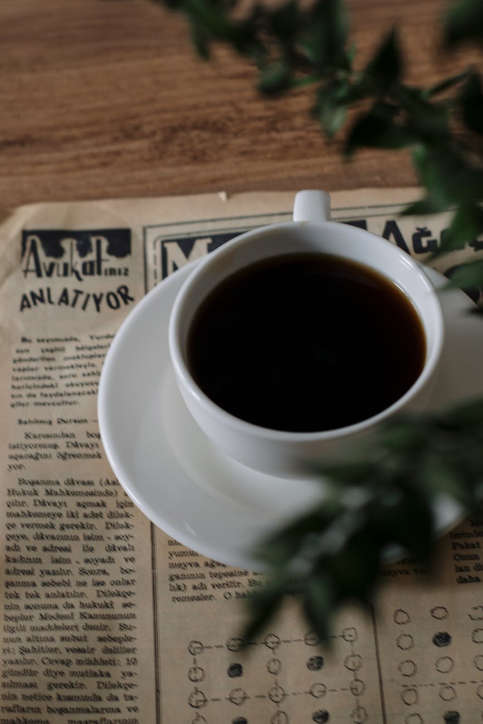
In three-dimensional space, how far apart are the cup rim located at (296, 435) and the white coffee cup located at (268, 246) in centimetres? A rough figure will do.
9 cm
The spot at (346, 318) is how far from the black coffee located at (305, 342) in centimetres? A rough figure will do.
2 cm
I want the depth gap: how far behind the cup rim located at (296, 435) is the white coffee cup located at (268, 246) in centimetres? A rough figure will do.
6 cm
